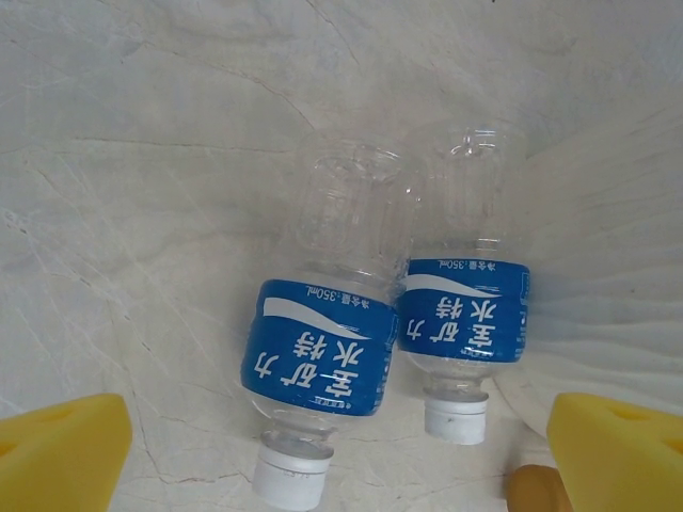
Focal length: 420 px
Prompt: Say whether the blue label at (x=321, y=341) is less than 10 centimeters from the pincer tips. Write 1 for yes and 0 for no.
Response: 1

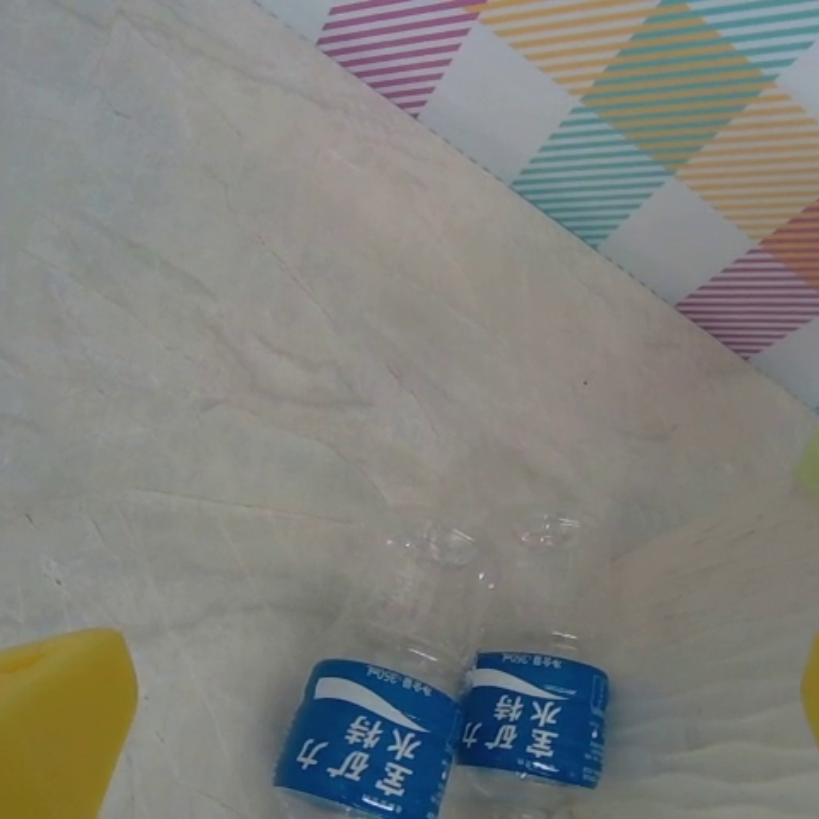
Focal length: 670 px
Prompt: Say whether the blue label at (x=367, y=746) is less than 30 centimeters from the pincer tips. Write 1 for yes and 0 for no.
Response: 1

